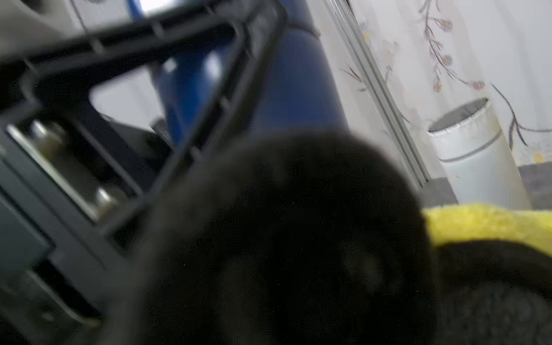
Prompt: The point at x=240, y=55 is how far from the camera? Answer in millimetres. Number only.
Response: 96

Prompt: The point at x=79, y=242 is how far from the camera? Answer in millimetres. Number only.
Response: 90

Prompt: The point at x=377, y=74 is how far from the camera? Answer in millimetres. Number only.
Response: 829

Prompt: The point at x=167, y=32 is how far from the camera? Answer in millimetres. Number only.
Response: 103

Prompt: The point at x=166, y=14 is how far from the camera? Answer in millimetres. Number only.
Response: 102

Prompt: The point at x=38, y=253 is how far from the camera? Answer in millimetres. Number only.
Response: 92

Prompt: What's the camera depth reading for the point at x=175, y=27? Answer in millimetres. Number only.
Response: 104

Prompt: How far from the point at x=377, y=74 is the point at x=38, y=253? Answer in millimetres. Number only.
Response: 841

